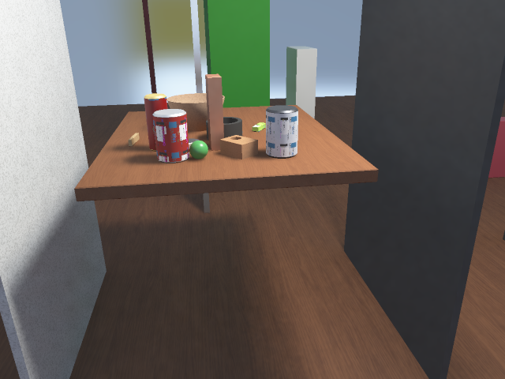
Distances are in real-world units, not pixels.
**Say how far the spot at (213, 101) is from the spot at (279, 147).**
0.194 m

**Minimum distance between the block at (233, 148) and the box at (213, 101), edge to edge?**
0.016 m

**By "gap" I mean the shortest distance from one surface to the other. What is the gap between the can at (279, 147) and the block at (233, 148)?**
0.019 m

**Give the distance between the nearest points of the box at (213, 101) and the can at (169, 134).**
0.066 m

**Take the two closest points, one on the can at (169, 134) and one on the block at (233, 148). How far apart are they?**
0.075 m

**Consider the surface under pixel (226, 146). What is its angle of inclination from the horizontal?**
90 degrees

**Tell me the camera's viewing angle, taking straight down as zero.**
68 degrees

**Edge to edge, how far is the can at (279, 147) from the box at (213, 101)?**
0.108 m

